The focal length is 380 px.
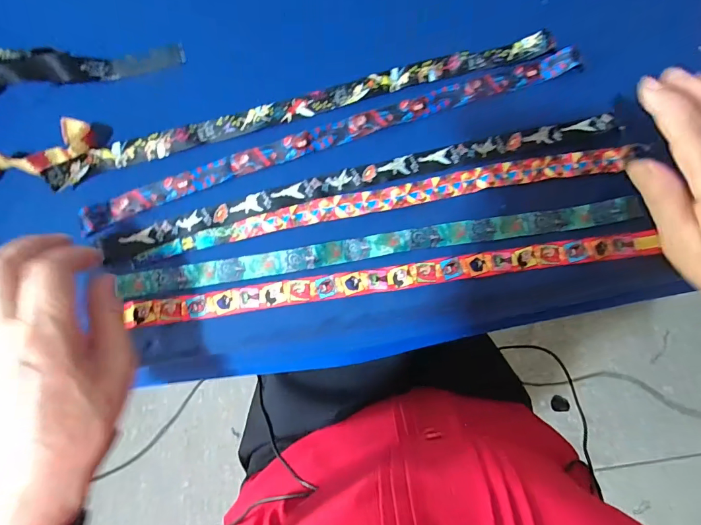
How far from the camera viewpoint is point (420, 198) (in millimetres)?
329

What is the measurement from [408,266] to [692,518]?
122.5 cm

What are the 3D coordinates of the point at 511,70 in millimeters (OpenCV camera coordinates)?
(142, -170, 337)

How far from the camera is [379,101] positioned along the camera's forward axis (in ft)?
1.094

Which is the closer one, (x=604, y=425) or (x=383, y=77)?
(x=383, y=77)

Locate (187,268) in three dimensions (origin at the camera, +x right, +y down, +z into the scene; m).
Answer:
(-0.137, 0.005, 0.320)

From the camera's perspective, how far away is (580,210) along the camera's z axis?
333mm

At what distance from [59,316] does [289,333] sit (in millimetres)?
169

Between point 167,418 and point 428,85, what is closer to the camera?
point 428,85

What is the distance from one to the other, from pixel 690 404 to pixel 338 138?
1202 millimetres

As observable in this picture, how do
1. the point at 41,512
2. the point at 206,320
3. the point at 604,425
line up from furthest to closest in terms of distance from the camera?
1. the point at 604,425
2. the point at 206,320
3. the point at 41,512

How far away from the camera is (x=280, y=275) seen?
12.76 inches

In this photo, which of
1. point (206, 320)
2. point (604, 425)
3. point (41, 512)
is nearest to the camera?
point (41, 512)

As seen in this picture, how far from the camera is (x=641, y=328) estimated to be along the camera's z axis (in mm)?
1061

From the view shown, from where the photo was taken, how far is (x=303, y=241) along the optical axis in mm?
330

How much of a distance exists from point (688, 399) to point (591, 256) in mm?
1007

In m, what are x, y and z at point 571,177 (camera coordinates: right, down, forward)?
(0.195, -0.075, 0.336)

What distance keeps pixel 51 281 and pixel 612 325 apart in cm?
124.1

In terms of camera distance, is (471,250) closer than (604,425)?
Yes

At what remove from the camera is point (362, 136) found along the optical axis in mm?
334

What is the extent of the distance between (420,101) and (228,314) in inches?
9.76

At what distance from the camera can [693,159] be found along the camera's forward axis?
0.250 m

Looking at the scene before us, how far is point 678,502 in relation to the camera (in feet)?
3.213
